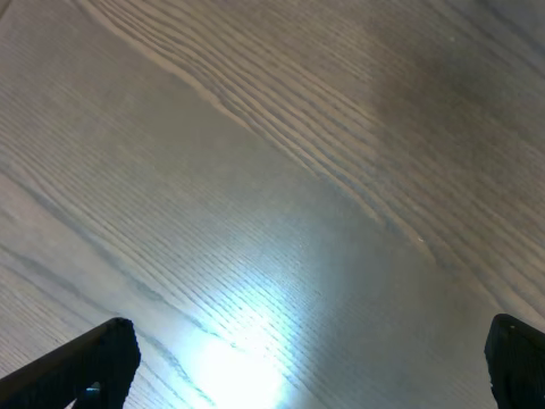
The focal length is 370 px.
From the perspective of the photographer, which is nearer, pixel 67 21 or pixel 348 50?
pixel 348 50

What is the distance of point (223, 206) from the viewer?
0.38m

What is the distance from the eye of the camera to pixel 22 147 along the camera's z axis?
0.42 m

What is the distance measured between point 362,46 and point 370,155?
0.11 m

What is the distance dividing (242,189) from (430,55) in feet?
0.74

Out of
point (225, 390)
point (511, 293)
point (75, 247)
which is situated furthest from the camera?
point (75, 247)

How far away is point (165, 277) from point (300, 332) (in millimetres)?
149

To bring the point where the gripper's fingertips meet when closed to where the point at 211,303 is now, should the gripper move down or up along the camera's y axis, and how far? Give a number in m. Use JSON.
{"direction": "down", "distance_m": 0.067}

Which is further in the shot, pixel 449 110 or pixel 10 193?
pixel 10 193

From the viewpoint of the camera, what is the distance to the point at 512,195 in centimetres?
32.8

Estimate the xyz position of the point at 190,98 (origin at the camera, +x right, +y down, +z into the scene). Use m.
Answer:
(-0.083, -0.108, 0.384)

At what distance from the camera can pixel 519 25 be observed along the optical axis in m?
0.33

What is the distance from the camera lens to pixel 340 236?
357mm

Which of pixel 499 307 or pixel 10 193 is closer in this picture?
pixel 499 307

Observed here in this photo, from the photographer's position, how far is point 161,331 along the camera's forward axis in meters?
0.39

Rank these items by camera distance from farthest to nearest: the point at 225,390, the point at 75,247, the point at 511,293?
the point at 75,247 > the point at 225,390 > the point at 511,293

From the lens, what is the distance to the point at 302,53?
0.36 metres

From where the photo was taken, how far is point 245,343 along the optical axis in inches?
14.74

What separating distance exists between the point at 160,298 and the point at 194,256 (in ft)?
0.19

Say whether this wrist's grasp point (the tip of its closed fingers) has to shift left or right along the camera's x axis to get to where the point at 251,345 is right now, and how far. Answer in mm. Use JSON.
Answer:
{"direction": "left", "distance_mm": 27}

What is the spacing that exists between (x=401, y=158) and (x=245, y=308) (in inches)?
8.41

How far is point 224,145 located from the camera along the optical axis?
37.7cm

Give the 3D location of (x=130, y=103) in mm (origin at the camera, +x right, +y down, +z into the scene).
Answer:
(-147, -105, 396)

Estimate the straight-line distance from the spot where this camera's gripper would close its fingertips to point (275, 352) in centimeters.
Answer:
29.7

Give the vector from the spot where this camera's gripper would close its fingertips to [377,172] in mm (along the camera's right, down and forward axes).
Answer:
(95, -65, 256)

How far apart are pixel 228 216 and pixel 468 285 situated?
242mm

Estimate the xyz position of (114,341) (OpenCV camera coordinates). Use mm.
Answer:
(-38, 33, 92)
